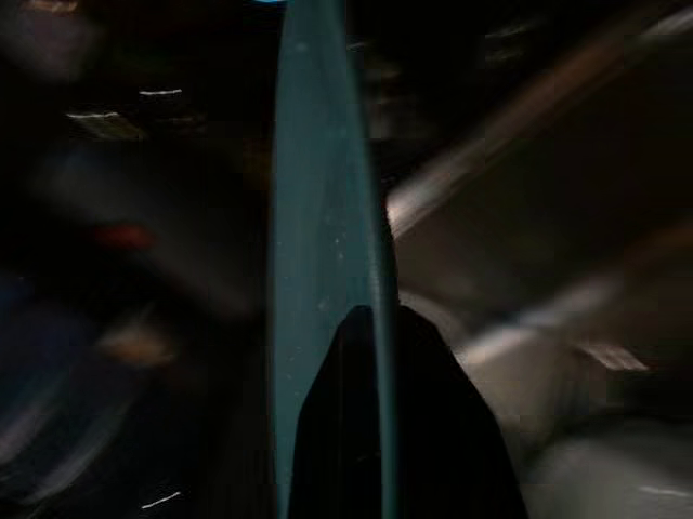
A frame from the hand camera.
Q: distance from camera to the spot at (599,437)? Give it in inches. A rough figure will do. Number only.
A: 14
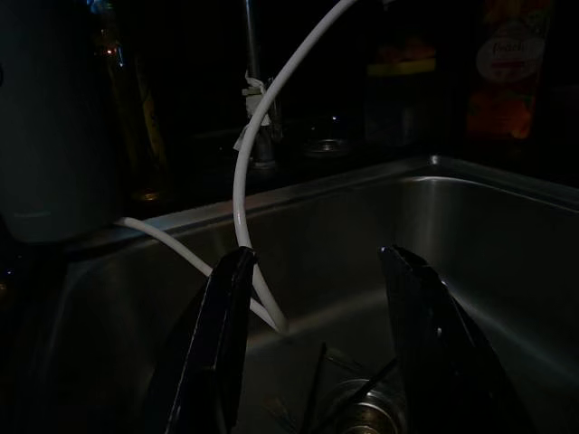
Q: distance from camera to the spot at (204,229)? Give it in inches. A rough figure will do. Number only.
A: 17
